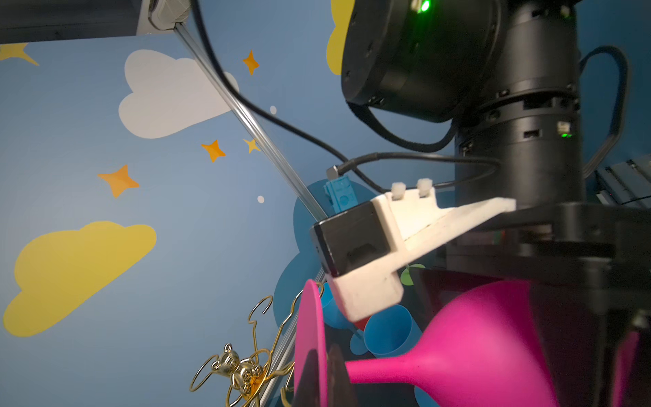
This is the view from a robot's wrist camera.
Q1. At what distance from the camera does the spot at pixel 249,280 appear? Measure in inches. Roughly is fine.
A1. The camera is separated from the spot at pixel 249,280 by 26 in.

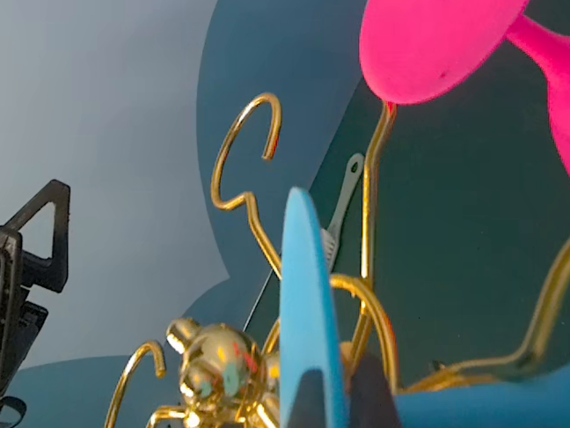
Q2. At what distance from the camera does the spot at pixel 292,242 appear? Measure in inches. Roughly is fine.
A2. The camera is separated from the spot at pixel 292,242 by 5 in.

